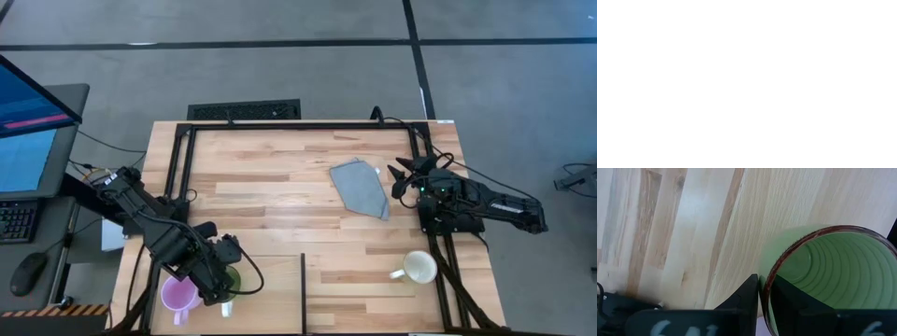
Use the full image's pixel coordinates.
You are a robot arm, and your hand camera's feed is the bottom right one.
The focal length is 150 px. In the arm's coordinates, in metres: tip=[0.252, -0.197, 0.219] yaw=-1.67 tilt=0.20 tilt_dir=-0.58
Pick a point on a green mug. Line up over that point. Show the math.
Green mug: at (831, 275)
Spot straight below the gripper: (745, 247)
Error right in the picture ≈ 0.072 m
Error up in the picture ≈ -0.008 m
Picture right, in the arm's axes = (cos(yaw), sin(yaw)) = (cos(-1.67), sin(-1.67)) = (-0.099, -0.995)
Picture up, in the arm's axes = (-sin(yaw), cos(yaw)) = (0.995, -0.099)
Move = error right × picture right + error up × picture up = 0.072 × (-0.099, -0.995) + (-0.008) × (0.995, -0.099) = (-0.015, -0.071) m
Target = tip + move = (0.252, -0.197) + (-0.015, -0.071) = (0.237, -0.268) m
Length of the move = √((-0.015)² + (-0.071)²) = 0.073 m
Already lined up (within 0.02 m)? 0.073 ≥ 0.02, so no
